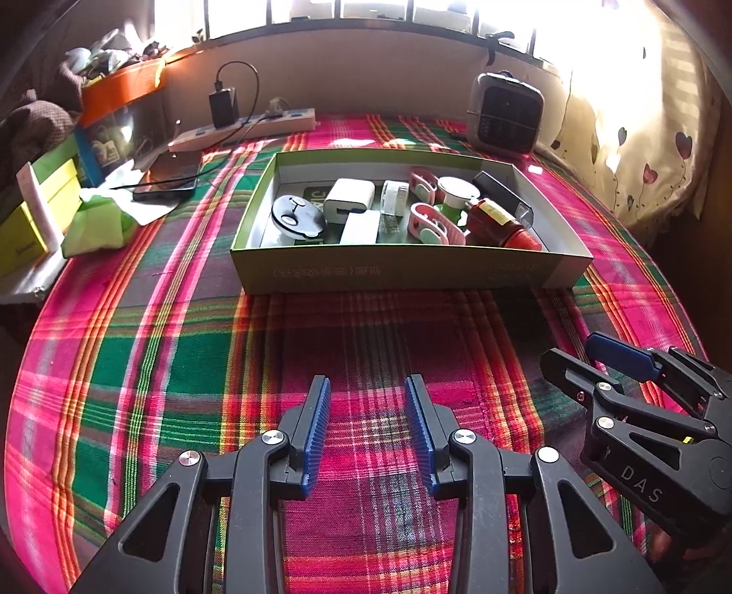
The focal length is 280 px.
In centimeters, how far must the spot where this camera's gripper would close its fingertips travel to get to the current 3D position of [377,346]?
2.3

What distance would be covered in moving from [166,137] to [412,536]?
775 millimetres

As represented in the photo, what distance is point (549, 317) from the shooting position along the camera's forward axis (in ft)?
0.53

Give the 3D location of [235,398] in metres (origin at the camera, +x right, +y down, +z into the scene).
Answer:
(-0.063, 0.043, 0.123)

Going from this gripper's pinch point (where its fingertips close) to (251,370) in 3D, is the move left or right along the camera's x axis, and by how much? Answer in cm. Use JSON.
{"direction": "left", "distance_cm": 5.7}

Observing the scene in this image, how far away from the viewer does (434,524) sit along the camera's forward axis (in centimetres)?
9.1

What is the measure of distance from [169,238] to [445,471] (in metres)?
0.26

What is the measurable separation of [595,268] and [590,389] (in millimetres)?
178

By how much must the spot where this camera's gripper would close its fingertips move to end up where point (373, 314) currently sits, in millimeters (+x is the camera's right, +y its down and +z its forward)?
(5, -33, 27)

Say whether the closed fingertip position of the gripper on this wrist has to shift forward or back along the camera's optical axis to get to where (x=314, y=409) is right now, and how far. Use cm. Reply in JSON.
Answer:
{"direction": "back", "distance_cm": 3.9}

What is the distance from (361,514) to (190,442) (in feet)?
0.28

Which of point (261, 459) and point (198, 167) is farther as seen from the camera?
point (198, 167)

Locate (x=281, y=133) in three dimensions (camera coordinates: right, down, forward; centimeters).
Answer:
(-13.0, -27.7, 36.3)

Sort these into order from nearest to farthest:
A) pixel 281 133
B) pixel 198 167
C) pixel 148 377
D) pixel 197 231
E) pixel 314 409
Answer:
pixel 314 409, pixel 148 377, pixel 197 231, pixel 198 167, pixel 281 133

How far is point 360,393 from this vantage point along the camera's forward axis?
12.9 cm

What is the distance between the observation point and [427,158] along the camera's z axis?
0.23 m

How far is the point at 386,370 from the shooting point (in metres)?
0.14

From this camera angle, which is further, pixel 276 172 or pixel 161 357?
pixel 276 172

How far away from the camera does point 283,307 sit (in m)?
0.16

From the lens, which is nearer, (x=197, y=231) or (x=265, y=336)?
(x=265, y=336)

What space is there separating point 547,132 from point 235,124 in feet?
2.15

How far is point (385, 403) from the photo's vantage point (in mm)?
126

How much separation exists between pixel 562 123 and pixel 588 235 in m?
0.41

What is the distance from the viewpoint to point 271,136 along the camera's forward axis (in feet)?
1.18

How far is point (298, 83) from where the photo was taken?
41.7 cm

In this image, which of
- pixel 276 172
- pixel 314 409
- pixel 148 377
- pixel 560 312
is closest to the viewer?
pixel 314 409

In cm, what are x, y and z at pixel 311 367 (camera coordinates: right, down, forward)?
(-2.6, 2.8, 13.6)
